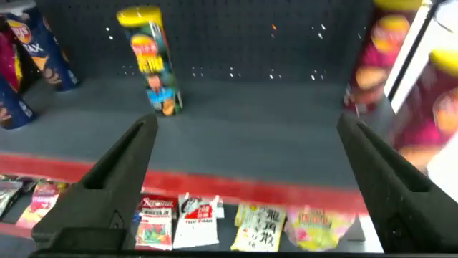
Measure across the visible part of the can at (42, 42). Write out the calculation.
Physical span ≈ 6.6 cm
Edges: (28, 52), (53, 35)
Span in pixels = sqrt((53 - 28)^2 + (52 - 35)^2) = 30 px
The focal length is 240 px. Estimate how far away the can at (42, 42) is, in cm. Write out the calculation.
Distance from the camera = focal length * physical span / span in pixels = 240 * 6.6 / 30 = 52.8 cm
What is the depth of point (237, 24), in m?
0.508
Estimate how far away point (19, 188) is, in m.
0.884
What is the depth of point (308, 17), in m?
0.474
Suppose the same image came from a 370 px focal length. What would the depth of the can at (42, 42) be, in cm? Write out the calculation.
Distance from the camera = focal length * physical span / span in pixels = 370 * 6.6 / 30 = 81.4 cm
